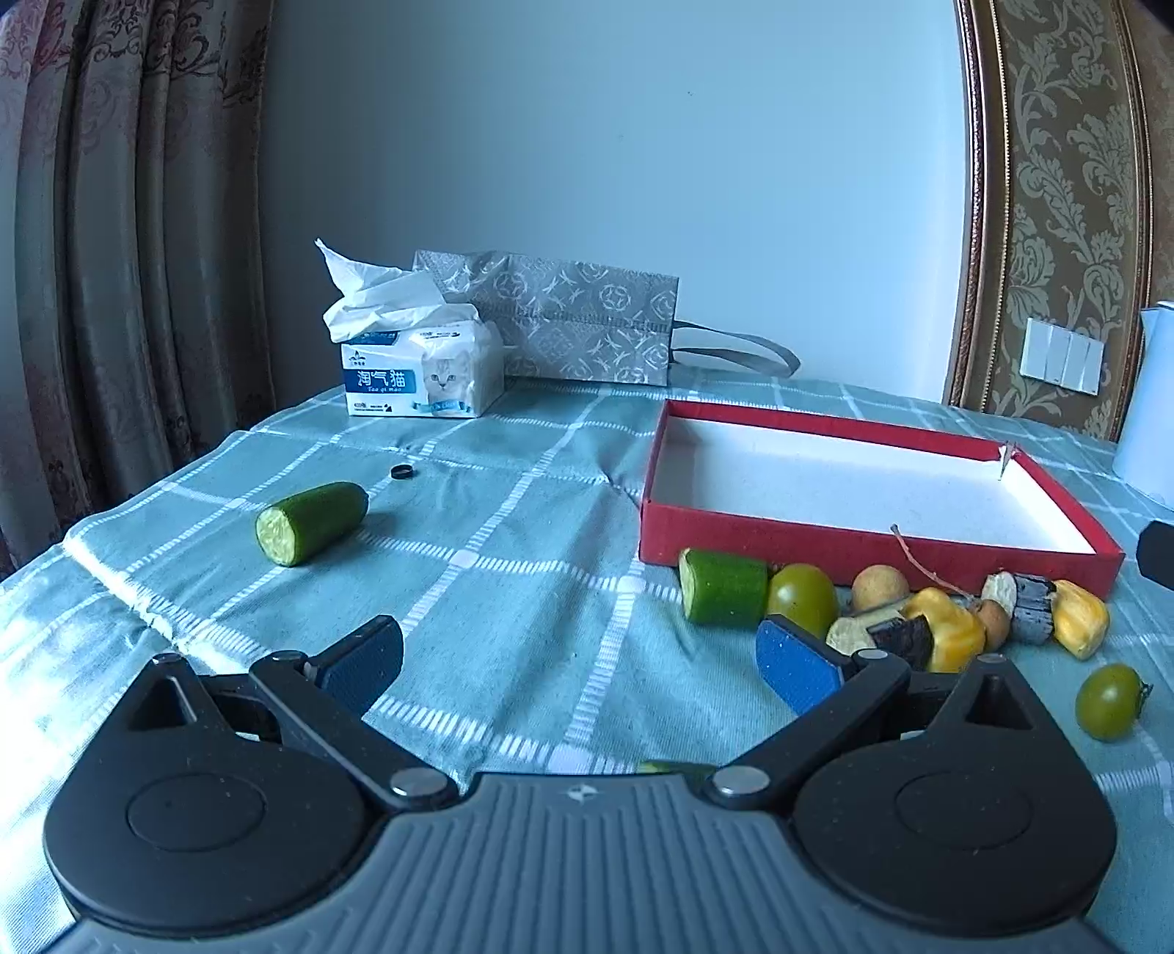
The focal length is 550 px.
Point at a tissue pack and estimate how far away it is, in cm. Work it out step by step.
Position in the image: (438, 369)
Edge pixels: (419, 327), (427, 416)
Size in pixels = √((427 - 419)² + (416 - 327)²) = 89 px
True size ≈ 7.9 cm
Distance from the camera = focal length × true size / size in pixels = 550 × 7.9 / 89 = 48.8 cm
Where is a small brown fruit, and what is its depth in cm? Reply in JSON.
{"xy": [878, 584], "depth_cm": 21.8}
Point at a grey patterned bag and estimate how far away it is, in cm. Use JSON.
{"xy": [569, 319], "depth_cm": 55.6}
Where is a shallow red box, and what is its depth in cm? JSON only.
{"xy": [768, 485], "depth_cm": 36.1}
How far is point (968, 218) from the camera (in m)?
0.558
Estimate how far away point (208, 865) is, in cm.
3.7
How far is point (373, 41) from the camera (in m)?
0.707
